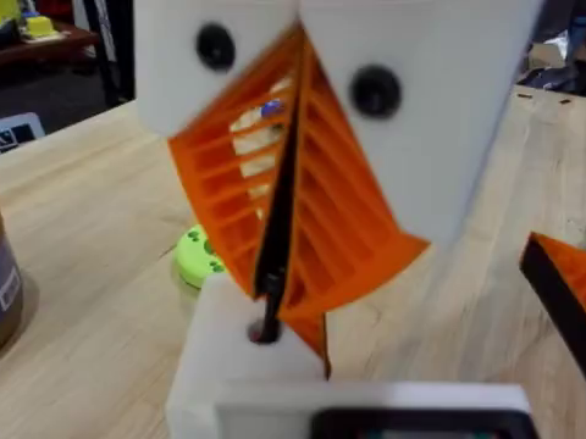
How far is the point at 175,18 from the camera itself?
120 mm

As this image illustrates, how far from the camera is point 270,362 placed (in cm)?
12.1

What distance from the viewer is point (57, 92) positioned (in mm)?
3302

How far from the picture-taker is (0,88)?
334.6 cm

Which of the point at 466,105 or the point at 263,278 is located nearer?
the point at 466,105

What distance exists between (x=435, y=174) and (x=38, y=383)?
12.99 inches

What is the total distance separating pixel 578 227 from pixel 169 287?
1.434 feet

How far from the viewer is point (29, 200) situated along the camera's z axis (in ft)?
1.67

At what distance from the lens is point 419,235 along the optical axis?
4.42 inches

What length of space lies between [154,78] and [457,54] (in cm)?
8.5

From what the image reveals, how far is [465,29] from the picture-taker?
3.40 inches

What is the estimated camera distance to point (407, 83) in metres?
0.10

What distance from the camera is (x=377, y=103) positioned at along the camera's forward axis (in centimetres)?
10.4

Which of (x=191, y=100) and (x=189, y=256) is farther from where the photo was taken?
(x=189, y=256)

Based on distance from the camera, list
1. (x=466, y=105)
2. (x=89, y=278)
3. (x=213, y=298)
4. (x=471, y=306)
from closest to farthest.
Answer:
(x=466, y=105) → (x=213, y=298) → (x=471, y=306) → (x=89, y=278)

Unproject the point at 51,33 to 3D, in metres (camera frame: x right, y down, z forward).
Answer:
(-0.765, -0.592, 1.471)

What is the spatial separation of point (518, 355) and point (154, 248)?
0.34 m

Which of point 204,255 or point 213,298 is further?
point 204,255

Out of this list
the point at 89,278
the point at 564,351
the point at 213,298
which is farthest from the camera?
the point at 89,278

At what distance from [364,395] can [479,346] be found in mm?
287

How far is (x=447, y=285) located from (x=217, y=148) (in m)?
0.31

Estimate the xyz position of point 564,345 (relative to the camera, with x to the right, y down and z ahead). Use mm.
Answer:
(220, 102, 347)

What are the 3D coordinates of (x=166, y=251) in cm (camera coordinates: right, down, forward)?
(-12.2, 3.2, 44.0)
